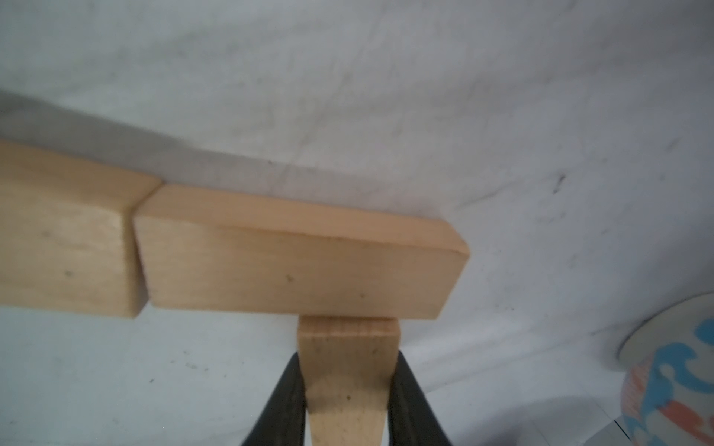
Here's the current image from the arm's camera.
> Estimate the straight-line distance from the gripper tips to the leg block at pixel x=348, y=385. In centimetres, please. Answer in JSON.
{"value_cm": 1.7}
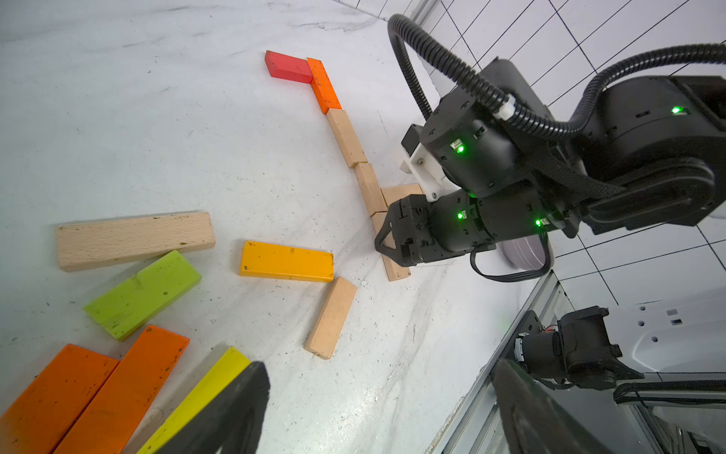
> Estimate the straight-line distance from the gripper tips to the loose amber-yellow wooden block at pixel x=287, y=262. In centimetres, please. Answer in JSON.
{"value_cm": 18.2}
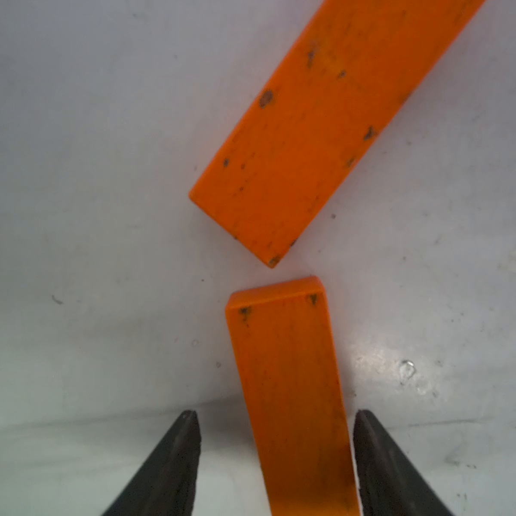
> Estimate the straight-line distance from the gripper tips to the orange block at pixel x=288, y=392. In centimetres, please. Answer in JSON.
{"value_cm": 2.0}
